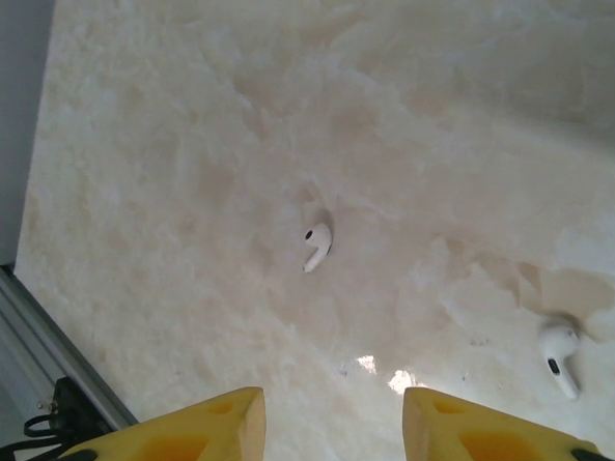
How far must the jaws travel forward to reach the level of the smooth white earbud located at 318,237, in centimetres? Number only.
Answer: 15.0
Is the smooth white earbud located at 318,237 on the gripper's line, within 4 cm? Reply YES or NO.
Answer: YES
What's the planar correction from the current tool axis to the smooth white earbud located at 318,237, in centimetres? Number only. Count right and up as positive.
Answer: -0.8, -2.3
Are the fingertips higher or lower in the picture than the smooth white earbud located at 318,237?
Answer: lower
